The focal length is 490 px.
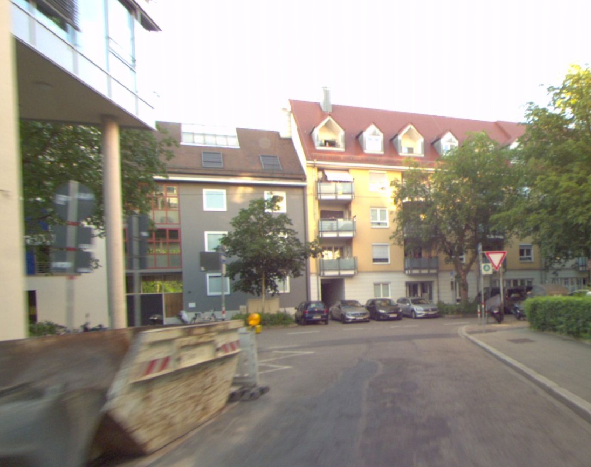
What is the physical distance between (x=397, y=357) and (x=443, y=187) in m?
19.7

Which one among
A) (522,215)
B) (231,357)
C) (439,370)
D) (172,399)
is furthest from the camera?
(522,215)

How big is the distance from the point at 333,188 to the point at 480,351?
2528 centimetres

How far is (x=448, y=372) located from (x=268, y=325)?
20.6 metres

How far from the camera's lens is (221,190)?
36580mm

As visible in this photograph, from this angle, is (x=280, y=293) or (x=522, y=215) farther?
(x=280, y=293)

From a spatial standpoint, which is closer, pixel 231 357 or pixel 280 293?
pixel 231 357

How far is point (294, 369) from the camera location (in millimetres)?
11488

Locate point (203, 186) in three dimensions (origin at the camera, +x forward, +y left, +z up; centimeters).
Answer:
(3642, 576, 305)

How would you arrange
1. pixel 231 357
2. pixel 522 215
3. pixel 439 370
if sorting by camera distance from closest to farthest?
pixel 231 357 → pixel 439 370 → pixel 522 215

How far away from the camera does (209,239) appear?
36.1m

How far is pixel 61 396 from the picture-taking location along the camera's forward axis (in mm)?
6682

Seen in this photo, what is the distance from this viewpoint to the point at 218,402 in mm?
6875

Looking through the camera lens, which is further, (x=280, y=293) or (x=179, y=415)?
(x=280, y=293)

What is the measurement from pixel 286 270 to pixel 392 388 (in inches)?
891

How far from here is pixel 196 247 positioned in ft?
118

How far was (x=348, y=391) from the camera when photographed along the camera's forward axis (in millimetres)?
8272

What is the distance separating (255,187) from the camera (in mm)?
36985

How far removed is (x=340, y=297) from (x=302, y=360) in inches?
1024

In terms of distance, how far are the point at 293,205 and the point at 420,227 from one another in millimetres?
9844

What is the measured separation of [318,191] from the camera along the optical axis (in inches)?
1484

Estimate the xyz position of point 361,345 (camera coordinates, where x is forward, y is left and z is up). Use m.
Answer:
(16.10, -2.26, -3.72)

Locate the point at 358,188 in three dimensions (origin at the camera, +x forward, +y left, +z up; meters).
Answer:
(38.35, -5.16, 3.45)
